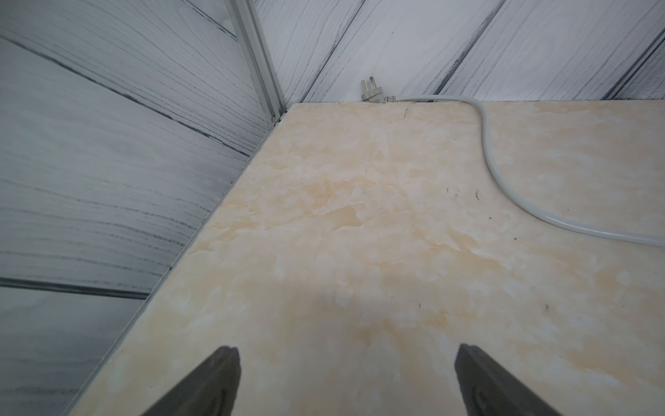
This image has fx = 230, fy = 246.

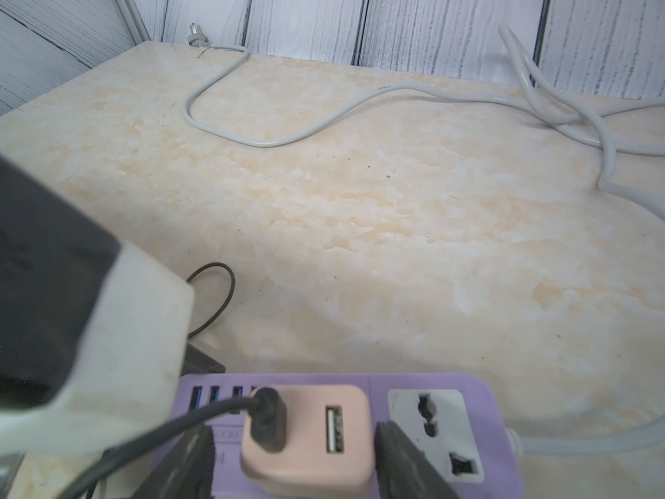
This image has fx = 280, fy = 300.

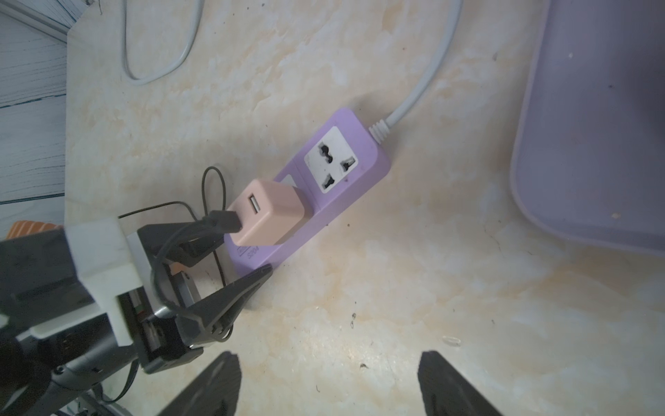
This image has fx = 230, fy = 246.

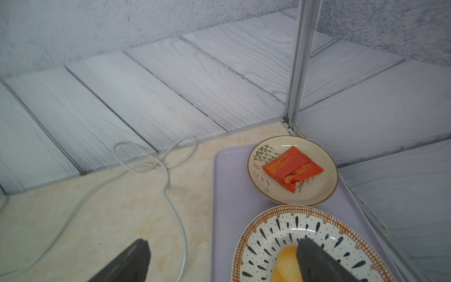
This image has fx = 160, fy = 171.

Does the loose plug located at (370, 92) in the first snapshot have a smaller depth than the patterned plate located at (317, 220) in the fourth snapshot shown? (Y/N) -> N.
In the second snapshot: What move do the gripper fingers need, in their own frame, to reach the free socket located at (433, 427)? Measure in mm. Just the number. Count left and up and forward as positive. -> (-54, -14, 8)
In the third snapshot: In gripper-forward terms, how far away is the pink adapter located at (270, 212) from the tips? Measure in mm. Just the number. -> 65
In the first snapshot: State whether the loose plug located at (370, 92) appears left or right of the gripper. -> right
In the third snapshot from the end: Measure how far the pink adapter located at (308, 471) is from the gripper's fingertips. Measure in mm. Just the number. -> 21
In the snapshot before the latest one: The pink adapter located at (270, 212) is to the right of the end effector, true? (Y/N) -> N.
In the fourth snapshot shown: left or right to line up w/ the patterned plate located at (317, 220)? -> right
